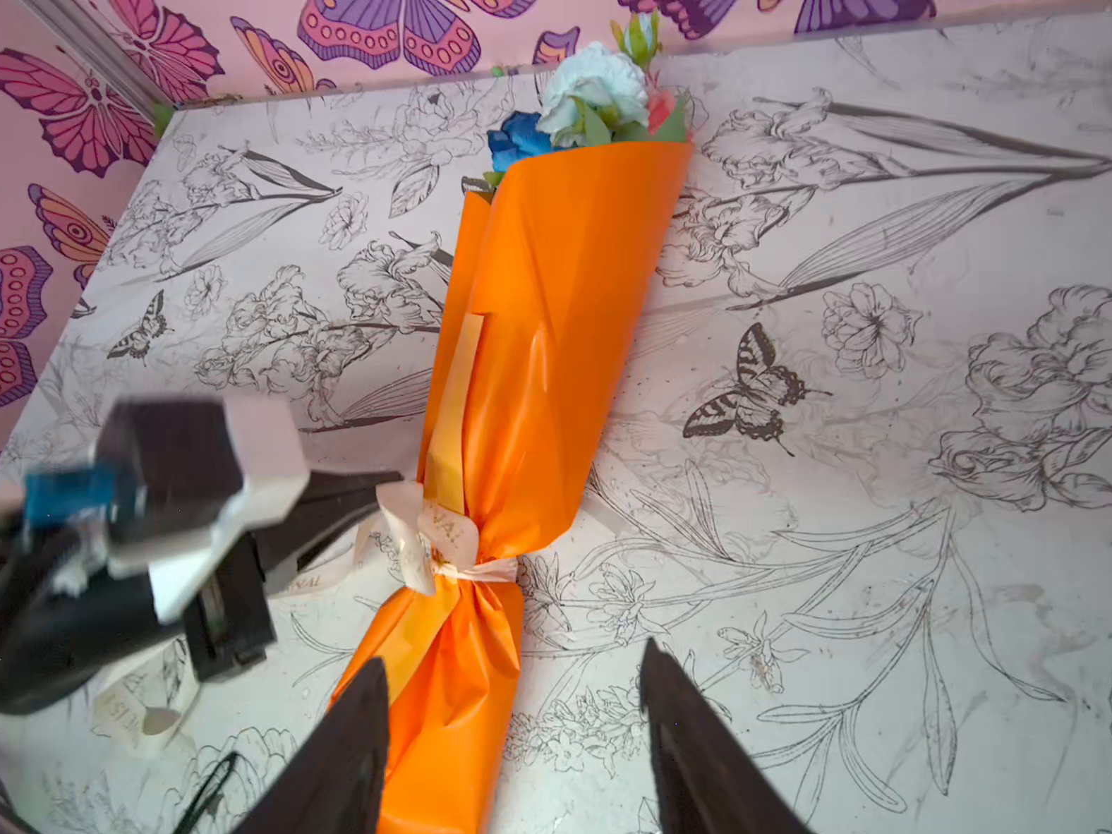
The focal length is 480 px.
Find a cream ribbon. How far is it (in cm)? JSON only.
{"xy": [435, 536], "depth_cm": 27.2}
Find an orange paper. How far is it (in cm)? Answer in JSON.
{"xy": [557, 251], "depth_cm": 26.0}
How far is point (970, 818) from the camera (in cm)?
23.0
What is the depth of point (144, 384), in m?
0.50
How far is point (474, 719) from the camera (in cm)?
26.2
